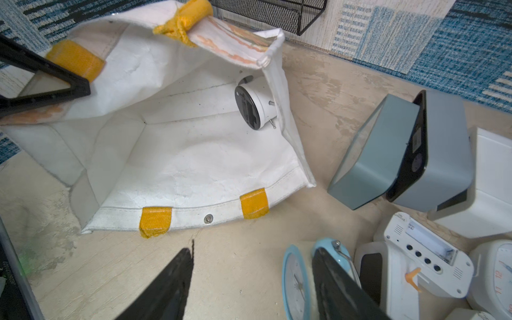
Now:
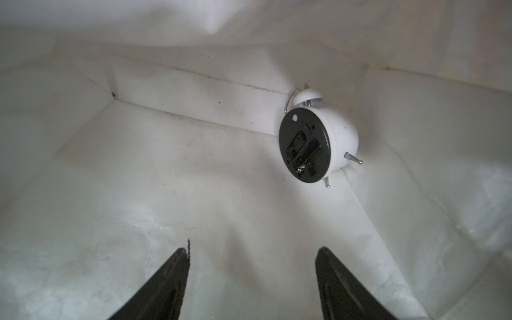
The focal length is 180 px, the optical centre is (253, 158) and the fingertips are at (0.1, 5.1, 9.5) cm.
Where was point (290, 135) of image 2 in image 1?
[241, 105]
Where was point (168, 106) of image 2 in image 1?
[172, 117]
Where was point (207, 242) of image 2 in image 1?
[203, 172]
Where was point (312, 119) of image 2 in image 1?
[242, 90]
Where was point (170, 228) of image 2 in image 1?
[183, 171]
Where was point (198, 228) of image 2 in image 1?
[197, 168]
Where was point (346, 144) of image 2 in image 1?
[265, 97]
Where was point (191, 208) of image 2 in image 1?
[193, 161]
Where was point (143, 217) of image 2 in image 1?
[170, 170]
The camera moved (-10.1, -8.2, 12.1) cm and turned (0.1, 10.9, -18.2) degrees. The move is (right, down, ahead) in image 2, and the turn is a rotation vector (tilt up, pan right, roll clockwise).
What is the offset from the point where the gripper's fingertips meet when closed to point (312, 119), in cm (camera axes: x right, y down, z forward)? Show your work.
Same point in image 1: (242, 90)
Lens distortion: small
Without the rotation = (242, 90) rotated by (-0.1, -10.9, 18.2) degrees = (230, 84)
Shift in x = 230 - 312 = -82 px
Pixels from centre = 230 - 253 = -23 px
Depth = (focal length * move right - pixels from centre * move ahead) / shift = (180 * (-10.1) - (-23) * 12.1) / (-82) = (-1818 - (-278.3)) / (-82) = -1539.7 / (-82) = 18.8 cm
Right of the camera ≈ 6.2 cm
Down from the camera ≈ -3.8 cm
From the fingertips = (right, down, depth) - fingertips = (6.2, -3.8, 18.8) - (0.1, 5.1, 9.5) = (6.1, -8.9, 9.3) cm
If I closed now, would that point be between the fingertips? no
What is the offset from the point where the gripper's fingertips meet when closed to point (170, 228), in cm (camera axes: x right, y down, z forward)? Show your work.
Same point in image 1: (183, 171)
Lens distortion: small
Without the rotation = (183, 171) rotated by (-0.1, -10.9, 18.2) degrees = (140, 142)
Shift in y = 142 - 228 = -86 px
Pixels from centre = 142 - 158 = -16 px
Depth = (focal length * move down - pixels from centre * move ahead) / shift = (180 * (-8.2) - (-16) * 12.1) / (-86) = (-1476 - (-193.6)) / (-86) = -1282.4 / (-86) = 14.9 cm
Right of the camera ≈ -6.9 cm
Down from the camera ≈ 5.4 cm
From the fingertips = (right, down, depth) - fingertips = (-6.9, 5.4, 14.9) - (0.1, 5.1, 9.5) = (-7.0, 0.3, 5.4) cm
If I closed now, would that point be between the fingertips? no
